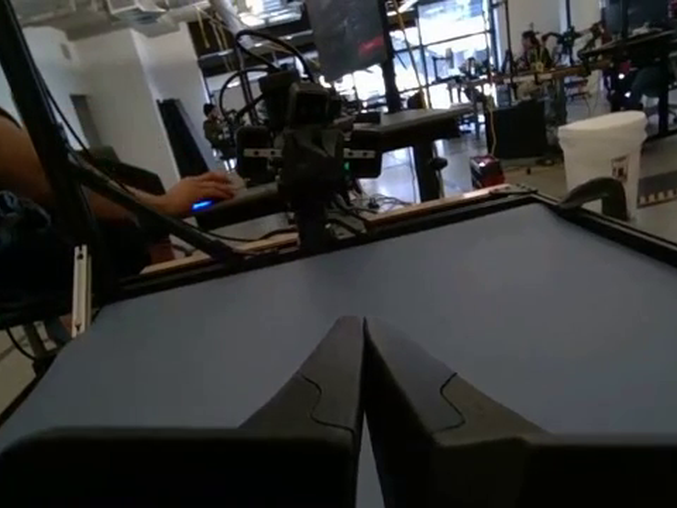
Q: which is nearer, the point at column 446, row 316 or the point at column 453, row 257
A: point at column 446, row 316
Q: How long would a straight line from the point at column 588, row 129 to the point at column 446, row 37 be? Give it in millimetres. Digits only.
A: 2471
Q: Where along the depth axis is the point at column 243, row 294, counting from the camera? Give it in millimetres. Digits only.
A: 664
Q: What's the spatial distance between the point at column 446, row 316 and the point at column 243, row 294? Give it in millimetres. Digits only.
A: 308
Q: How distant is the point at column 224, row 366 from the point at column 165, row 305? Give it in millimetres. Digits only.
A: 252
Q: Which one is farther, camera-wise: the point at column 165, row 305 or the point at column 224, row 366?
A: point at column 165, row 305
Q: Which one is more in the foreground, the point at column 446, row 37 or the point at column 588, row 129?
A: point at column 588, row 129
